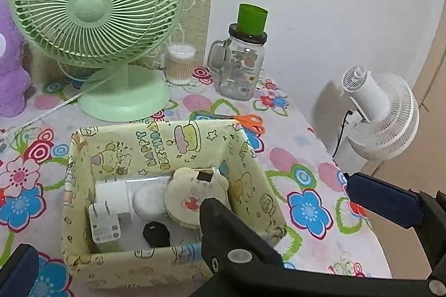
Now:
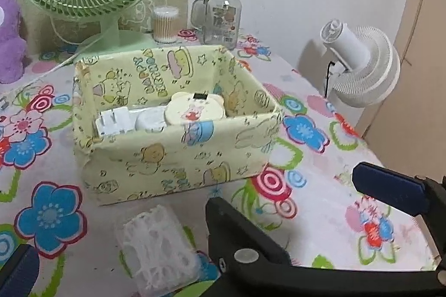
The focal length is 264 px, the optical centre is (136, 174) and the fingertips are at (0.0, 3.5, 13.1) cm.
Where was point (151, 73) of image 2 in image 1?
[155, 148]
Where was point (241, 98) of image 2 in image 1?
[247, 192]
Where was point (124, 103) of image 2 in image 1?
[124, 173]
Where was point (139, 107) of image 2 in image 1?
[140, 177]
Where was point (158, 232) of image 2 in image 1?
out of view
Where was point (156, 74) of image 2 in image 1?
[160, 148]
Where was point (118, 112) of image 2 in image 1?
[114, 190]
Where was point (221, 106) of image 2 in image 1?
[225, 193]
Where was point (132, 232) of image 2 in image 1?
out of view
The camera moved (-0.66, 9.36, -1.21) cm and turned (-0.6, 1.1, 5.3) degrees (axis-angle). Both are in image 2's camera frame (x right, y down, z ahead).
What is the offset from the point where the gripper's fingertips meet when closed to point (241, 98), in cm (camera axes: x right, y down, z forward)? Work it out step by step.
In image 1: (247, 192)
Lens distortion: too large to triangulate
Depth by eye ~ 28.1 cm
Right of the camera ~ 12.2 cm
Down from the camera ~ -8.8 cm
Offset = (right, down, depth) - fingertips = (12.2, -8.8, 28.1) - (0.0, 3.5, 13.1) = (12.2, -12.3, 15.0) cm
Between the fingers? no
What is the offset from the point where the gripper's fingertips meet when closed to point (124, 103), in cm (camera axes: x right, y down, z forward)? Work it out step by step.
In image 1: (124, 173)
Lens distortion: small
Without the rotation = (124, 173) rotated by (0.6, -1.1, -5.3) degrees = (119, 172)
Parallax in y = 172 - 103 = 69 px
Pixels from centre = 172 - 174 = -2 px
Depth = (focal length * move down - pixels from centre * move ahead) / parallax = (264 * 9.36 - (-2) * (-1.21)) / 69 = (2471.04 - 2.42) / 69 = 2468.62 / 69 = 35.8 cm
Right of the camera ~ -1.7 cm
Down from the camera ~ -9.8 cm
Offset = (right, down, depth) - fingertips = (-1.7, -9.8, 35.8) - (0.0, 3.5, 13.1) = (-1.7, -13.3, 22.7) cm
Between the fingers? no
